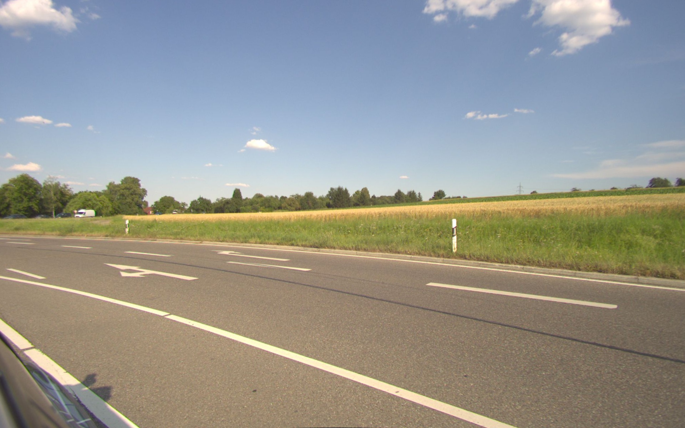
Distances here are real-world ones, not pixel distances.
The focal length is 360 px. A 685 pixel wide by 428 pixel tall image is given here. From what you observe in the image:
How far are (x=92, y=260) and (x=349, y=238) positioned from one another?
370 inches

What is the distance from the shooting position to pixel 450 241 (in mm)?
11285

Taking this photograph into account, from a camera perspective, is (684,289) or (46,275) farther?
(46,275)

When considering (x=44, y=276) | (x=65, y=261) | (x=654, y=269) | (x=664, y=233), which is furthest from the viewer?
(x=65, y=261)

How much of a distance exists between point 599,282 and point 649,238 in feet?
13.6

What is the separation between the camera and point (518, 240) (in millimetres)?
9671

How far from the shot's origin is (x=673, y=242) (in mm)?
8468

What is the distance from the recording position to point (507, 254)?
8726mm

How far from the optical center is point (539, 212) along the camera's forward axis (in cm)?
1713

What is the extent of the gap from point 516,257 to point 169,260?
10034mm

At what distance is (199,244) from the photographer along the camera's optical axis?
1691cm

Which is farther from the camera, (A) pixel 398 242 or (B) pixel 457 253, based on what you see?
(A) pixel 398 242

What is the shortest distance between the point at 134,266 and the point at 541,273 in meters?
10.4

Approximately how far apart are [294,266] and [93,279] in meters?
4.67

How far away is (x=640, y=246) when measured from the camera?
894 centimetres

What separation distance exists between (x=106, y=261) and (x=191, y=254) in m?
2.66

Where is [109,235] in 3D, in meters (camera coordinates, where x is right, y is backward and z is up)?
(-14.11, -22.07, -1.38)

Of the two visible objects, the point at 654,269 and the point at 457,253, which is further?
the point at 457,253

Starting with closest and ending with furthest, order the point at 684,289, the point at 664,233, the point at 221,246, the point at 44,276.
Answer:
the point at 684,289, the point at 44,276, the point at 664,233, the point at 221,246

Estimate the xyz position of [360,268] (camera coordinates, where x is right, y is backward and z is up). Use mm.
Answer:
(584, -8951, -1353)

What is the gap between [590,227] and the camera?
35.1 ft

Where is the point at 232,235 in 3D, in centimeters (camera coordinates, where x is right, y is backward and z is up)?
(-482, -1638, -103)

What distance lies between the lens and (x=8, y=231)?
2735 cm
